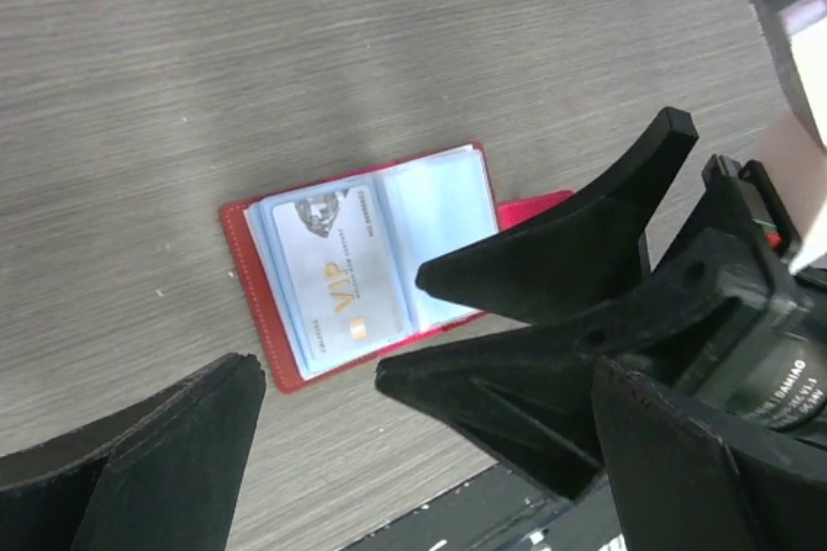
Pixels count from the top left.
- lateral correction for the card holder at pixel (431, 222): Right by 1 millimetre.
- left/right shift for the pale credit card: Left by 47 millimetres.
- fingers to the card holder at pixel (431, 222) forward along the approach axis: 165 millimetres.
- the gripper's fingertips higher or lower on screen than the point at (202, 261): Lower.
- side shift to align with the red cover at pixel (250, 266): Left by 91 millimetres.
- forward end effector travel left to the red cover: 120 millimetres.
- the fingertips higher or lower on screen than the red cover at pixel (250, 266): Lower.
